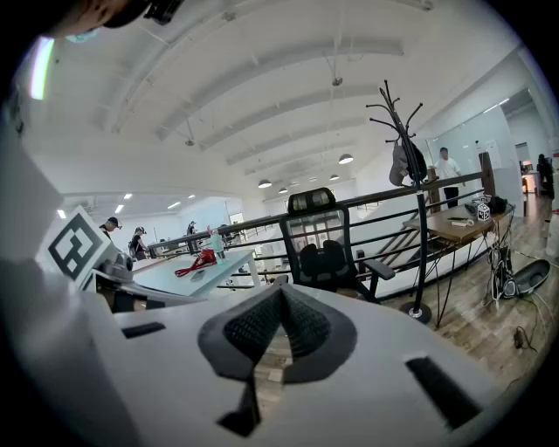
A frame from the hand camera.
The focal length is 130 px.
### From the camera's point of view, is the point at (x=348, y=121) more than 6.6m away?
Nope

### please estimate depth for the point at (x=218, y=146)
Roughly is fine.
3.8m

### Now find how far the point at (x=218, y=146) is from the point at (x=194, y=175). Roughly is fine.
1.5m

